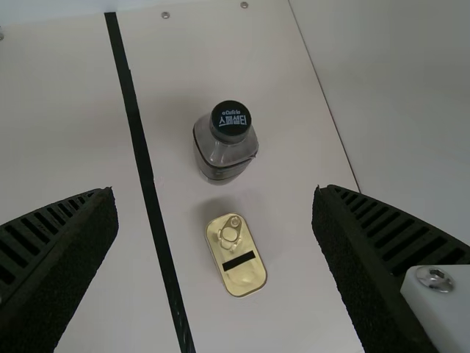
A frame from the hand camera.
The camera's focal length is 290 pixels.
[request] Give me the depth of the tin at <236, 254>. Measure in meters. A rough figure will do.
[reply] The camera is 0.36 m from the tin at <236, 254>.
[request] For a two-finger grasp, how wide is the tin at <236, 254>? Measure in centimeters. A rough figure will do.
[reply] Somewhere near 6 cm.
